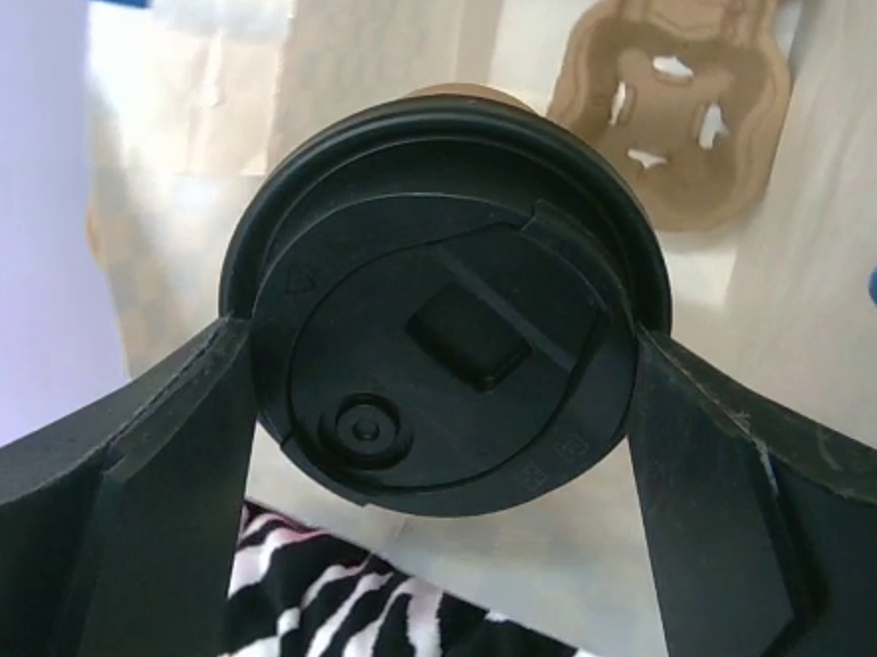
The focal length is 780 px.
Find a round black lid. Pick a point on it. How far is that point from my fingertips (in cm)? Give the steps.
Where the fingertips would meet: pixel (442, 340), depth: about 14.9 cm
Round black lid: pixel (443, 306), depth: about 13.8 cm
Forward = object depth - fingertip depth = 13.8 - 14.9 = -1.1 cm
Right of the fingertips: about 0.0 cm
Down from the fingertips: about -0.7 cm
Distance = sqrt(forward^2 + right^2 + down^2) = sqrt((-1.1)^2 + 0.0^2 + (-0.7)^2) = 1.3 cm
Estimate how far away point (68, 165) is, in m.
0.680
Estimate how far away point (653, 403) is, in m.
0.126
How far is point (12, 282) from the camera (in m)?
0.646
